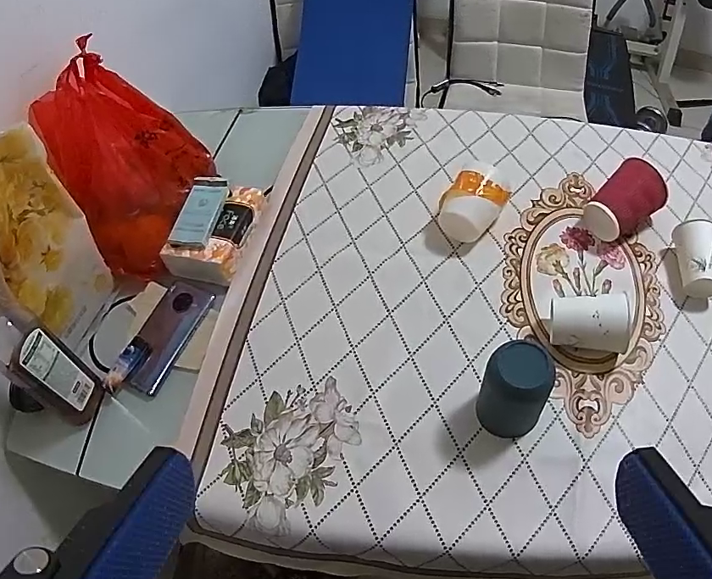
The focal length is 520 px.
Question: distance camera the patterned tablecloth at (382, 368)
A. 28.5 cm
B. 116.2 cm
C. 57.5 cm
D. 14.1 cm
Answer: C

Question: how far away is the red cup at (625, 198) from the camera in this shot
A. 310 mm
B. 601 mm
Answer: B

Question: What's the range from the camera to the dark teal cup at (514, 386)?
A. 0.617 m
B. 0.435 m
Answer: B

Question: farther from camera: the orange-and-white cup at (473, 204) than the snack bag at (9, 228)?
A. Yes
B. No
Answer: A

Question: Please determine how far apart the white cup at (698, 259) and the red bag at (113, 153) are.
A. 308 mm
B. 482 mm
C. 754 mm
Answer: C

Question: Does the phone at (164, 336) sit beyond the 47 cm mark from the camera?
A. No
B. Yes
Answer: B

